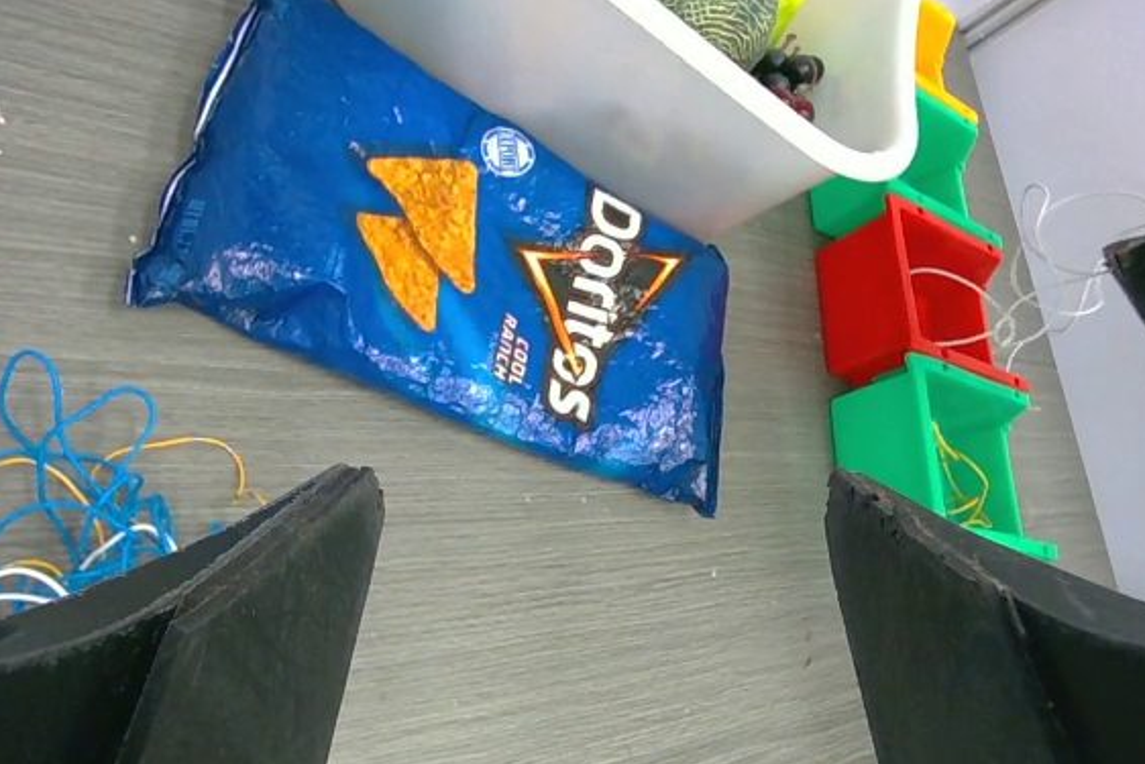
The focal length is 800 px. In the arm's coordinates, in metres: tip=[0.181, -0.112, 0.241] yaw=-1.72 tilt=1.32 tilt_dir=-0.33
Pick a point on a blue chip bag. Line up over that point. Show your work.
Blue chip bag: pixel (445, 318)
Where the gripper would land: (283, 615)
Error right in the image ≈ 0.047 m
Error up in the image ≈ 0.137 m
Image right, in the arm's axes = (cos(yaw), sin(yaw)) = (cos(-1.72), sin(-1.72)) = (-0.149, -0.989)
Image up, in the arm's axes = (-sin(yaw), cos(yaw)) = (0.989, -0.149)
Move = error right × image right + error up × image up = 0.047 × (-0.149, -0.989) + 0.137 × (0.989, -0.149) = (0.128, -0.067) m
Target = tip + move = (0.181, -0.112) + (0.128, -0.067) = (0.309, -0.179) m
Distance to move = √(0.128² + (-0.067)²) = 0.144 m
Lined up to begin with (within 0.02 m)? 0.144 ≥ 0.02, so no
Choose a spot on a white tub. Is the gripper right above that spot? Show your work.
White tub: pixel (579, 66)
Where the gripper would land: (283, 615)
Error right in the image ≈ 0.074 m
Error up in the image ≈ 0.248 m
Image right, in the arm's axes = (cos(yaw), sin(yaw)) = (cos(-1.72), sin(-1.72)) = (-0.149, -0.989)
Image up, in the arm's axes = (-sin(yaw), cos(yaw)) = (0.989, -0.149)
Move = error right × image right + error up × image up = 0.074 × (-0.149, -0.989) + 0.248 × (0.989, -0.149) = (0.234, -0.110) m
Target = tip + move = (0.181, -0.112) + (0.234, -0.110) = (0.415, -0.222) m
Distance to move = √(0.234² + (-0.110)²) = 0.259 m
Lined up (within 0.02 m)? 0.259 ≥ 0.02, so no
